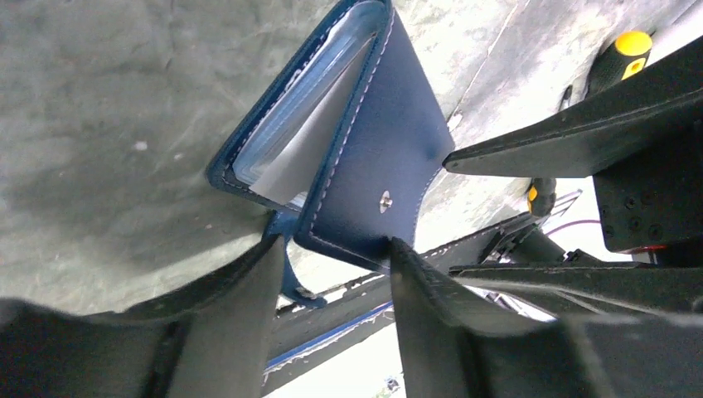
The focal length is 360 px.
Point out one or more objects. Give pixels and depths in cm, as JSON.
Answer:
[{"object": "card holder", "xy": [390, 149], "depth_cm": 12.5}, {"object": "pale credit card", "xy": [308, 153], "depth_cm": 12.1}]

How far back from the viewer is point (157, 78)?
0.291ft

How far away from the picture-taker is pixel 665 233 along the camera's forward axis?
0.140 metres

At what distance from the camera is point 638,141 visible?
0.137m

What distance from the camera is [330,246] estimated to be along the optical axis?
4.07 inches

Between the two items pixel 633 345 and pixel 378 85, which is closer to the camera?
pixel 633 345

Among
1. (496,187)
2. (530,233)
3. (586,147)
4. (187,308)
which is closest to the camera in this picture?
(187,308)

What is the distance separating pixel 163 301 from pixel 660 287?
0.455 feet

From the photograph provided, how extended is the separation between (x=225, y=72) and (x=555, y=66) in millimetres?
226

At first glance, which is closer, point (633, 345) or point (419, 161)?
point (633, 345)

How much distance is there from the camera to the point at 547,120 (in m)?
0.140

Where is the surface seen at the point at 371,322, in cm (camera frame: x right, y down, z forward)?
(2.1, 11.8, 34.7)

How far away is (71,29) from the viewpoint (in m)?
0.073

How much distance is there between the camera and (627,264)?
118 mm

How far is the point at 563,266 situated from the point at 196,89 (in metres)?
0.131

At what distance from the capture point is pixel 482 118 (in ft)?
0.714

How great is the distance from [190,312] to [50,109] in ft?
0.184

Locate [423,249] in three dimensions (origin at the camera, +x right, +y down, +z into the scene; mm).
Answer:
(64, 42, 315)
